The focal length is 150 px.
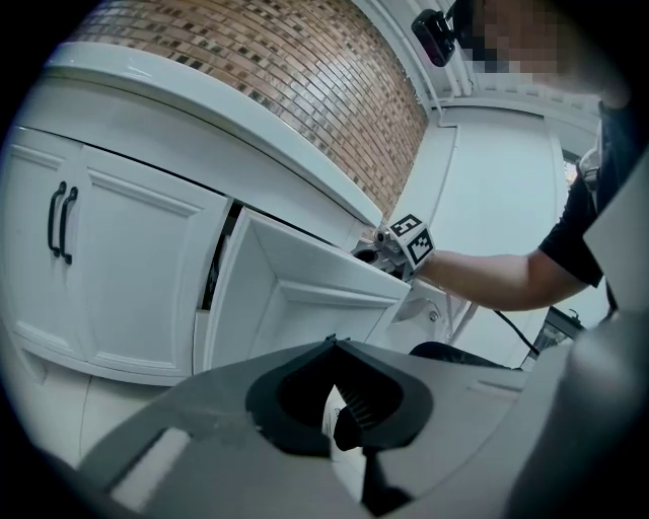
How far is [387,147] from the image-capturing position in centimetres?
97.4

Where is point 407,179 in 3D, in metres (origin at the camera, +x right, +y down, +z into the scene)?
(0.757, -0.782, 1.259)

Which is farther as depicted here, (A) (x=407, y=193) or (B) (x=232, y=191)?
(A) (x=407, y=193)

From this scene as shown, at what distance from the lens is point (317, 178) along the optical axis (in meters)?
0.26

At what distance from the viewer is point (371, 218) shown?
39.3 centimetres

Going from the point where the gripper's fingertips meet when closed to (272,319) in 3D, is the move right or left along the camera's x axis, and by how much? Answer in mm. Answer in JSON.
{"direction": "left", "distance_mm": 50}

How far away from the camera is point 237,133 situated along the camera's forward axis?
172 millimetres

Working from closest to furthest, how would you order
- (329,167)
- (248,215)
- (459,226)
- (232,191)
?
(248,215), (232,191), (329,167), (459,226)

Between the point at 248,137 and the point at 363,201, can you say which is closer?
the point at 248,137

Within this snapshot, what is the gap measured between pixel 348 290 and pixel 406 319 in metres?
0.62

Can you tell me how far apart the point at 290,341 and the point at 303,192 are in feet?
0.88

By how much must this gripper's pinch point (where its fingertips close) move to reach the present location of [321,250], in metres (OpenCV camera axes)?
(-0.012, -0.061, -0.005)

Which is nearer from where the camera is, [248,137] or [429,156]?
[248,137]

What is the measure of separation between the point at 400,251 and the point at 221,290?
0.27 m

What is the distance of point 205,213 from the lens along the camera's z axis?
203mm

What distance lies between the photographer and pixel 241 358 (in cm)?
10.3

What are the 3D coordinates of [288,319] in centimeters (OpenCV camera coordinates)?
(-3.3, 4.9, 12.2)

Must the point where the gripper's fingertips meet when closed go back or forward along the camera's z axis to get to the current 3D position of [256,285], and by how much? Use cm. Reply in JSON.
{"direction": "back", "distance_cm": 2.1}

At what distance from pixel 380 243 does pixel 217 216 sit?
11.95 inches

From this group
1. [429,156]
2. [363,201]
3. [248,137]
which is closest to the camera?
[248,137]

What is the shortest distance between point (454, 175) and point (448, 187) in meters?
0.13

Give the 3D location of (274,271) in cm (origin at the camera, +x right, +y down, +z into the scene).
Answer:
(-3.3, 0.6, 9.2)

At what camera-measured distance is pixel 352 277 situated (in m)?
0.14

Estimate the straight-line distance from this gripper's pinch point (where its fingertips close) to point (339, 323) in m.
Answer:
0.07

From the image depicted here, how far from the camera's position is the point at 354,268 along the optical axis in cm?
13.6

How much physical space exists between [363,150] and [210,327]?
45.37 inches

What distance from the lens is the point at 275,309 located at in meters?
0.11
